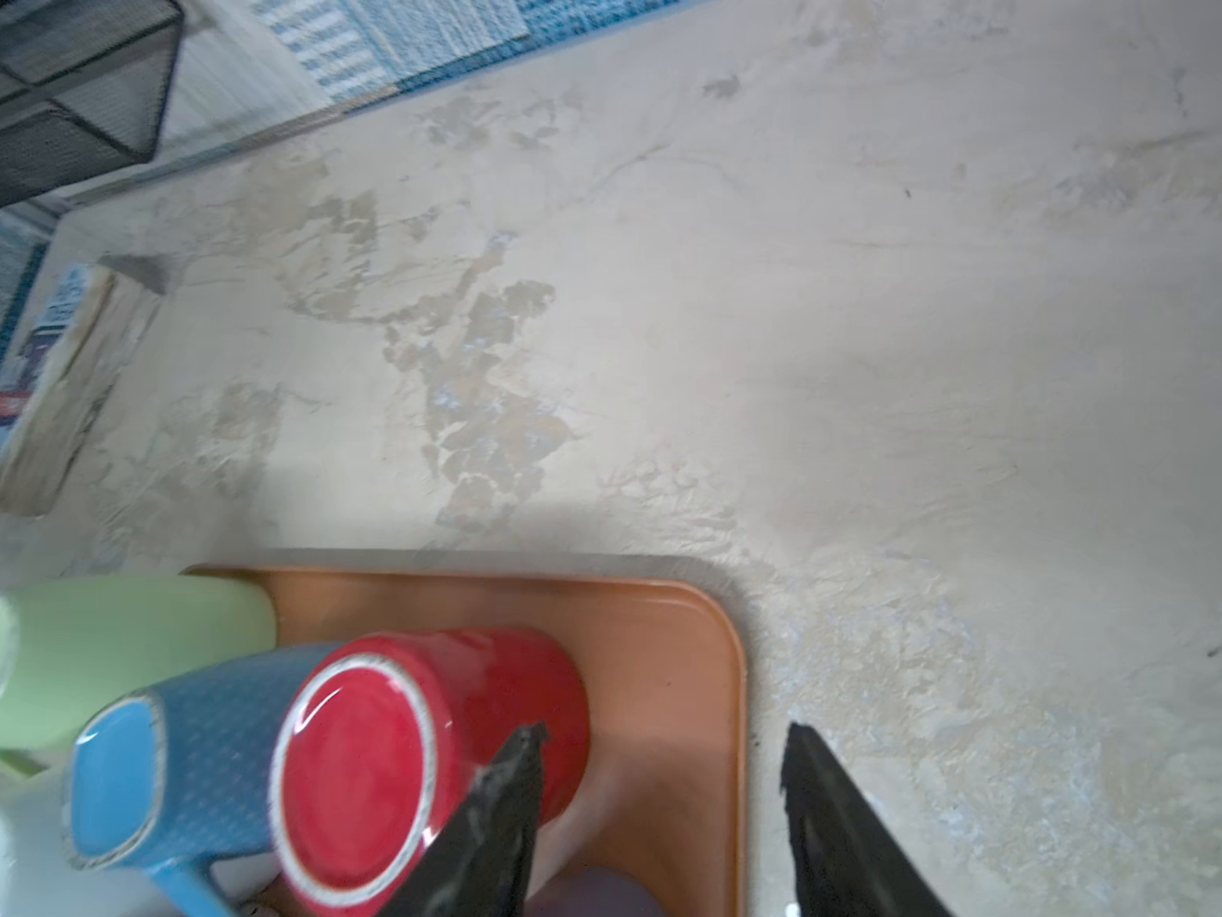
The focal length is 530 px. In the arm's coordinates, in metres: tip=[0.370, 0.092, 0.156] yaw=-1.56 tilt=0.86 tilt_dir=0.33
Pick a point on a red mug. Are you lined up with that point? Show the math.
Red mug: pixel (407, 749)
Where the gripper would land if it went straight down: (770, 705)
Gap right in the picture ≈ -0.103 m
Gap up in the picture ≈ -0.008 m
Picture right, in the arm's axes = (cos(yaw), sin(yaw)) = (cos(-1.56), sin(-1.56)) = (0.011, -1.000)
Picture up, in the arm's axes = (-sin(yaw), cos(yaw)) = (1.000, 0.011)
Move = gap right × picture right + gap up × picture up = -0.103 × (0.011, -1.000) + (-0.008) × (1.000, 0.011) = (-0.009, 0.103) m
New position = tip + move = (0.370, 0.092) + (-0.009, 0.103) = (0.361, 0.195) m
Length of the move = √((-0.009)² + 0.103²) = 0.103 m
Lined up (within 0.02 m)? 0.103 ≥ 0.02, so no
